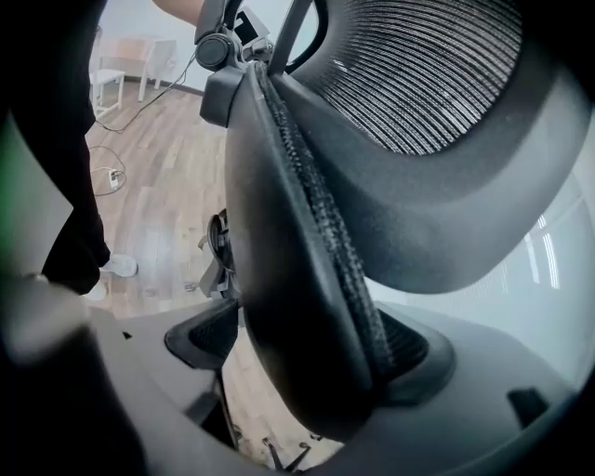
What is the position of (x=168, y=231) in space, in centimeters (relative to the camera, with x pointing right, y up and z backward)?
(-84.0, 3.1, -71.5)

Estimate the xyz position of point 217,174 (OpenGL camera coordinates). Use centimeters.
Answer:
(-75.1, 56.5, -112.5)

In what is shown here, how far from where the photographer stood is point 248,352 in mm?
688

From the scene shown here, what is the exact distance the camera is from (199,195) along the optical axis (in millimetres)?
946

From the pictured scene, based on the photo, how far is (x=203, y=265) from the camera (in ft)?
2.608

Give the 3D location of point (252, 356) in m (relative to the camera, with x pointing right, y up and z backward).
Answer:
(-0.287, -0.747, -0.686)

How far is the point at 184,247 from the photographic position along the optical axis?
2.474ft

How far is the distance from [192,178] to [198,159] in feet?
0.821

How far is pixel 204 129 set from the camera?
46.87 inches

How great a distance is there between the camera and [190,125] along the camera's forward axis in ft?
3.539

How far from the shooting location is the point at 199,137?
112.2 centimetres

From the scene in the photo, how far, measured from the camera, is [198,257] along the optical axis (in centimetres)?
79.5

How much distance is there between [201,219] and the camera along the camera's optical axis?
89.5 centimetres
